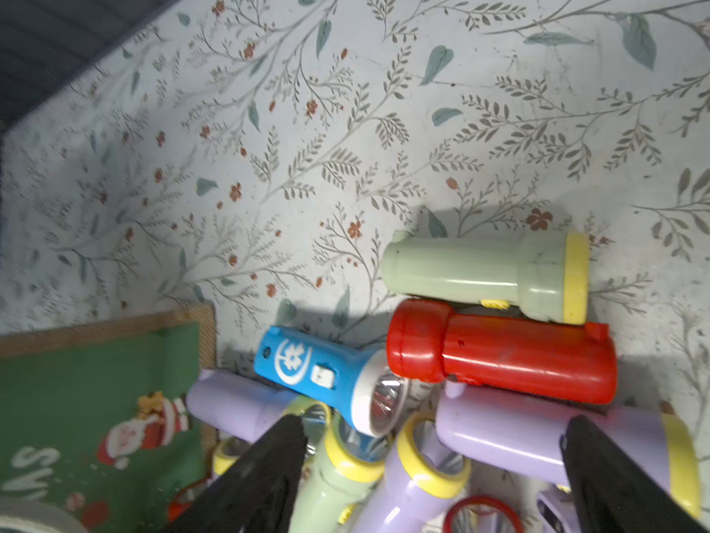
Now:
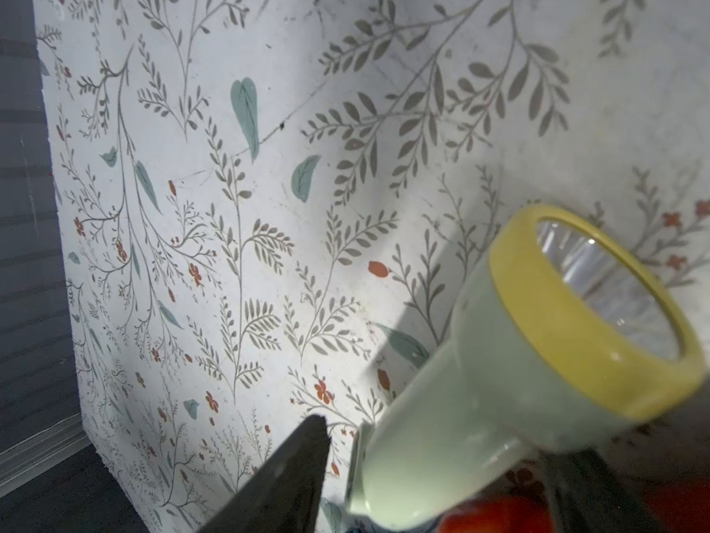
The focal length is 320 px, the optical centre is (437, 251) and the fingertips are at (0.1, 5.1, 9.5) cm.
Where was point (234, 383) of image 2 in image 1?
[275, 189]
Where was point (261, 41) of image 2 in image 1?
[473, 44]
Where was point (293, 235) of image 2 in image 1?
[412, 136]
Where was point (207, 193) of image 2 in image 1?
[370, 76]
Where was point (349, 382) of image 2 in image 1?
[380, 232]
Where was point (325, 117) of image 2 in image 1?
[480, 100]
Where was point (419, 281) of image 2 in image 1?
[470, 202]
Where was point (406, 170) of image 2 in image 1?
[502, 151]
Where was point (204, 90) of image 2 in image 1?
[418, 32]
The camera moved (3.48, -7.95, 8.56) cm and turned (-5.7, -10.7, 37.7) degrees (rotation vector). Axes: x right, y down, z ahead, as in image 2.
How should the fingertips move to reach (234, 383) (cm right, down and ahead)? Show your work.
In image 1: (275, 189)
Lens distortion: small, but non-square pixels can throw off triangulation
Depth ≈ 21.4 cm
Right of the camera ≈ -13.6 cm
Down from the camera ≈ 8.2 cm
From the fingertips = (right, down, depth) − fingertips = (-13.6, 8.2, 21.4) − (0.1, 5.1, 9.5) = (-13.7, 3.1, 11.9) cm
Would closing now pinch that exact spot? no
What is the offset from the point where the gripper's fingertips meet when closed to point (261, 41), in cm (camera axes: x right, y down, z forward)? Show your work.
In image 1: (473, 44)
Lens distortion: small, but non-square pixels can throw off triangulation
Depth ≈ 12.0 cm
Right of the camera ≈ -6.6 cm
Down from the camera ≈ -7.4 cm
From the fingertips = (right, down, depth) − fingertips = (-6.6, -7.4, 12.0) − (0.1, 5.1, 9.5) = (-6.7, -12.5, 2.5) cm
Would closing now pinch that exact spot? no
